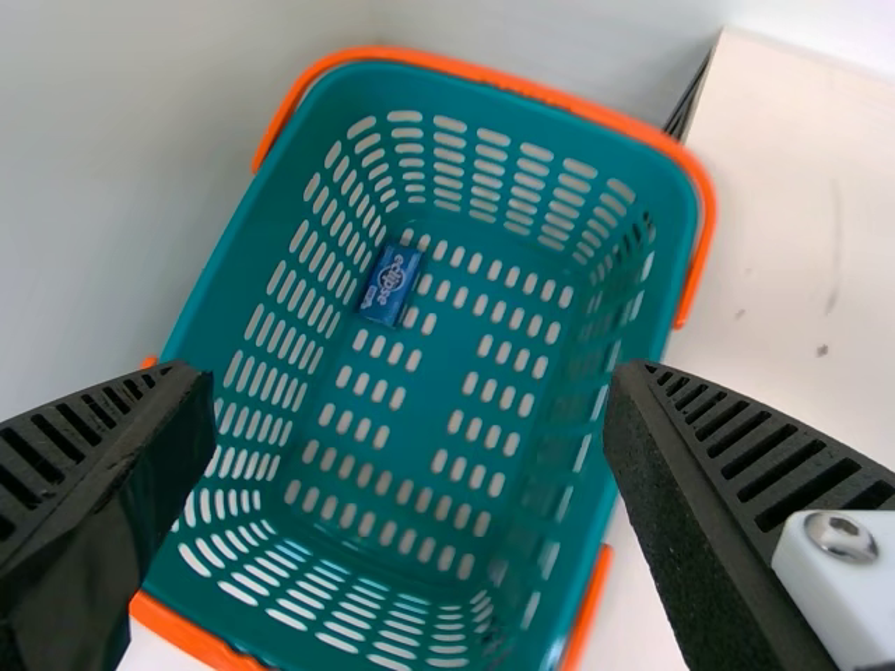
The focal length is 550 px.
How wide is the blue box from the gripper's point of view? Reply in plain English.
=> 41 mm
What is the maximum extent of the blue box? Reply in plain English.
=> Around 76 mm, longest side.
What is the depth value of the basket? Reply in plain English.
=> The basket sits about 466 mm away.
